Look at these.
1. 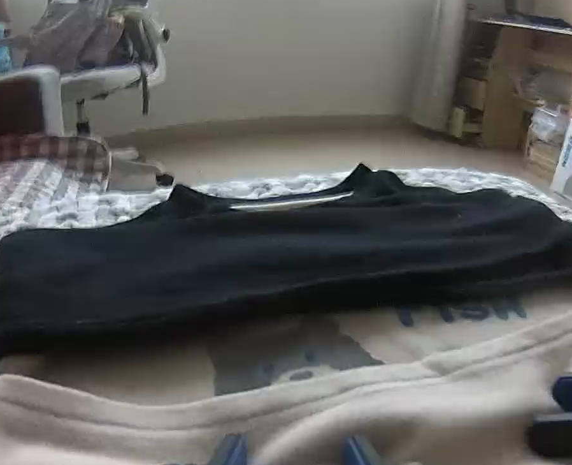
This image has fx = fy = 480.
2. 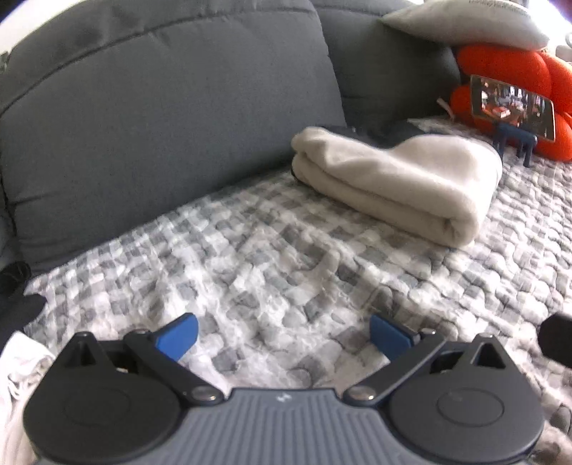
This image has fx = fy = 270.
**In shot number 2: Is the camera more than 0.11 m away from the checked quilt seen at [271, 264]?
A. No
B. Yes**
B. Yes

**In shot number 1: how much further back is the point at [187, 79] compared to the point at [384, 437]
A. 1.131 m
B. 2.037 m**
B. 2.037 m

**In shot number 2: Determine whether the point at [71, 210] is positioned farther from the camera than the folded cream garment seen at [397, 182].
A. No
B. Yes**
B. Yes

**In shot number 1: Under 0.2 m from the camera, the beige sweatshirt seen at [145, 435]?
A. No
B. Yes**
B. Yes

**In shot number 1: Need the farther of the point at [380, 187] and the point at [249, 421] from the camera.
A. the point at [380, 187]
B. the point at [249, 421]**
A. the point at [380, 187]

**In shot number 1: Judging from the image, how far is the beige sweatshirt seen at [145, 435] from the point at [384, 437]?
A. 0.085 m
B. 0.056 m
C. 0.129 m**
A. 0.085 m

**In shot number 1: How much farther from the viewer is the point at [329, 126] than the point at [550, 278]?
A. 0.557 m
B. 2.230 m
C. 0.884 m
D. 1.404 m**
B. 2.230 m

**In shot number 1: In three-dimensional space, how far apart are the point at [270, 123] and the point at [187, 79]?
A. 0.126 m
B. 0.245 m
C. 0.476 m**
C. 0.476 m

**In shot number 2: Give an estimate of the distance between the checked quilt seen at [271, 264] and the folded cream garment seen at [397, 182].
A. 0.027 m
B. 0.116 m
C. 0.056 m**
B. 0.116 m

